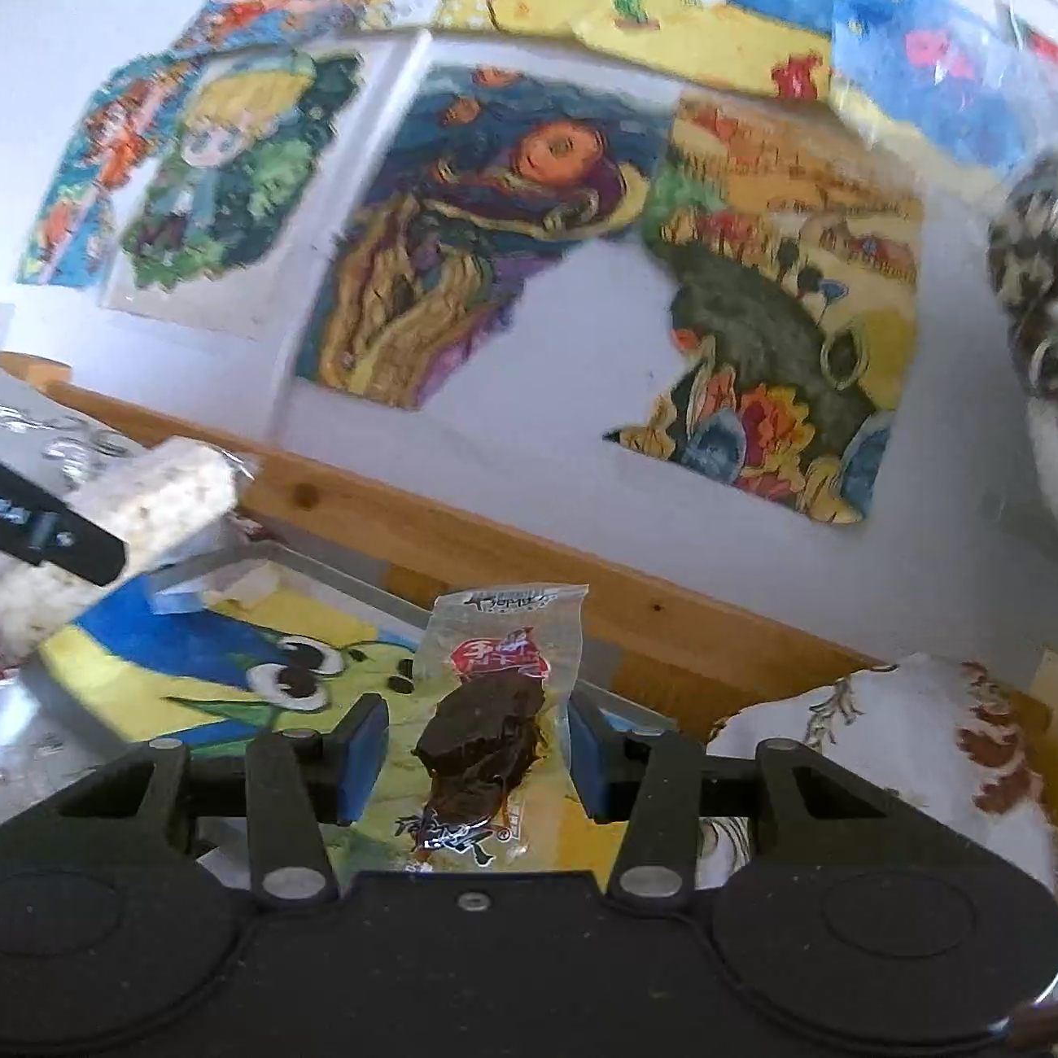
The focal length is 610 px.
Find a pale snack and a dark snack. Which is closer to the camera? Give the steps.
Pale snack: at (157, 497), depth ≈ 21.4 cm
Dark snack: at (478, 744), depth ≈ 13.0 cm
Depths: 13.0 < 21.4
Closer: dark snack
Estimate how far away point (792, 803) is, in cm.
6.8
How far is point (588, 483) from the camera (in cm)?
49.3
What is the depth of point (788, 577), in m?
0.462
